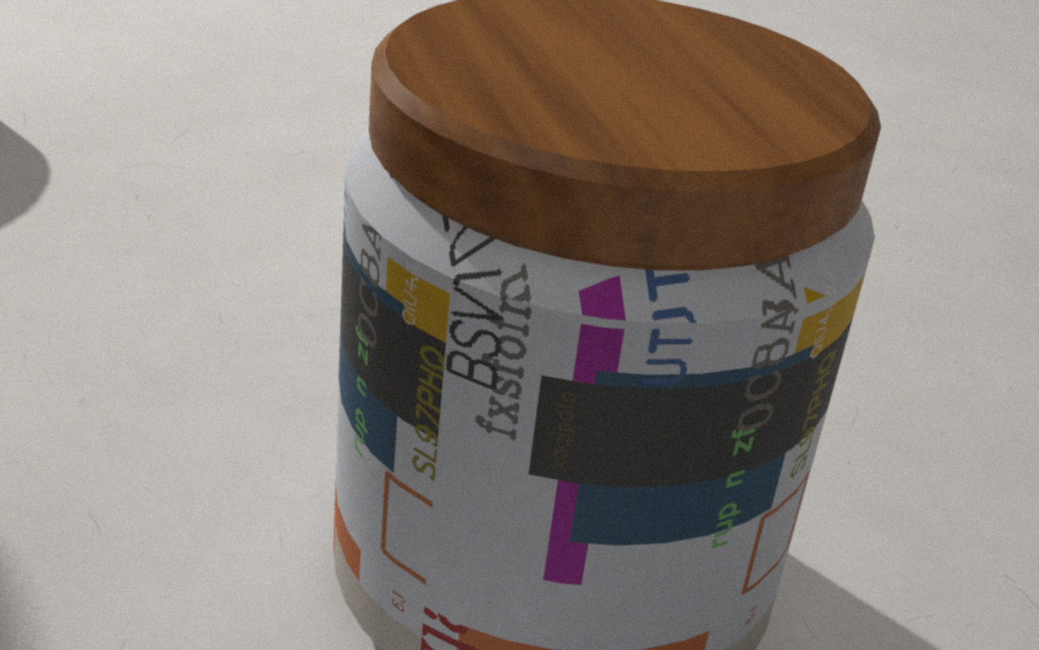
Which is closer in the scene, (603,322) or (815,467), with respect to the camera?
(603,322)

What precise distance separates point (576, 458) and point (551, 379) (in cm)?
1.4

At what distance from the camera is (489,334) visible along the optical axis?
177mm

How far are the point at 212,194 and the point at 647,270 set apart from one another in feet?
0.758

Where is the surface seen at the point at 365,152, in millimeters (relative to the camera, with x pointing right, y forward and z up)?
(-24, 201, 27)

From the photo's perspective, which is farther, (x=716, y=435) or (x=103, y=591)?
(x=103, y=591)

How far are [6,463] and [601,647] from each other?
0.443 feet

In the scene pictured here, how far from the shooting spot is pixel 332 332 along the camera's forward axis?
1.043ft

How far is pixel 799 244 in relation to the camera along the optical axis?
7.00 inches

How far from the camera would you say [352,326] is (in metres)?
0.202

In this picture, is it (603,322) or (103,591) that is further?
(103,591)

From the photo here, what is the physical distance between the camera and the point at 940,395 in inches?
12.65

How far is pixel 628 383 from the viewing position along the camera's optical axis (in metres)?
0.176

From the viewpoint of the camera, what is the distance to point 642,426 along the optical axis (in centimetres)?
18.0

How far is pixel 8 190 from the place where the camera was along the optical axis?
14.35 inches

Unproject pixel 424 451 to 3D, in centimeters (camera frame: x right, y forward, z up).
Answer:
(-1.4, 19.4, -1.9)

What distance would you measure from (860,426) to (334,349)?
5.06 inches
